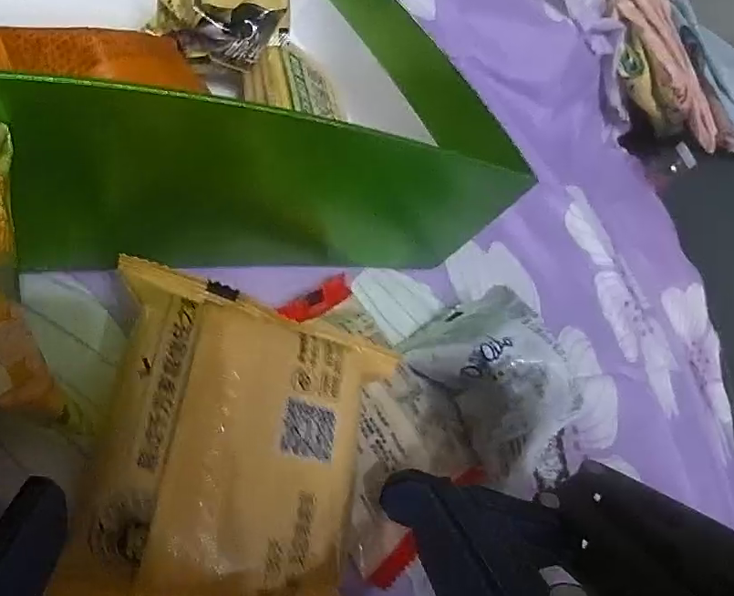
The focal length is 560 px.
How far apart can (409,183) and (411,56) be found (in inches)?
4.89

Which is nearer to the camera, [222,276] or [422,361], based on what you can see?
[222,276]

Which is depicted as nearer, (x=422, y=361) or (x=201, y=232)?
(x=201, y=232)

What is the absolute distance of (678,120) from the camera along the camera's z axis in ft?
2.44

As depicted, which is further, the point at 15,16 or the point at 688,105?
the point at 688,105

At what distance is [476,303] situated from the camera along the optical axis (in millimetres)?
253

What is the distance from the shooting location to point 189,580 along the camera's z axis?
0.10 meters

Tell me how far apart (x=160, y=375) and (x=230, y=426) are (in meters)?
0.02

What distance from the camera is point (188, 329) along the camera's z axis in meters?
0.13

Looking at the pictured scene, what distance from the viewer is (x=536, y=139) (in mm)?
553

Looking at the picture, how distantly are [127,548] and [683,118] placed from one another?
2.949 feet

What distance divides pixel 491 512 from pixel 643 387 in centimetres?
32.4

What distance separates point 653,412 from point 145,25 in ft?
1.42

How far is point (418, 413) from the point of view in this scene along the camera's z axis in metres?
0.19

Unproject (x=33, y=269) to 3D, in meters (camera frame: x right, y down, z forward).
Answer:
(-0.092, -0.009, 0.137)

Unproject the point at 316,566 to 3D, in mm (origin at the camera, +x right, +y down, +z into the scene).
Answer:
(-9, 60, 115)

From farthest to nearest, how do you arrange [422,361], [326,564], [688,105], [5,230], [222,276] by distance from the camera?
[688,105] → [422,361] → [222,276] → [326,564] → [5,230]

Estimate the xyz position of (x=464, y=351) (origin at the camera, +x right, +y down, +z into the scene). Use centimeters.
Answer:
(3.7, 1.9, 20.7)

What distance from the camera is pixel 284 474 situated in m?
0.12

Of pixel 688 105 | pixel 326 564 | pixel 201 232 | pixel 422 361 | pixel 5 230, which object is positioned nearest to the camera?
pixel 5 230

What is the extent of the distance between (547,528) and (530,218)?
29.7 cm

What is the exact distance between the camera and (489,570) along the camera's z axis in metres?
0.08

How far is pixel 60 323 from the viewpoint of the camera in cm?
13.7
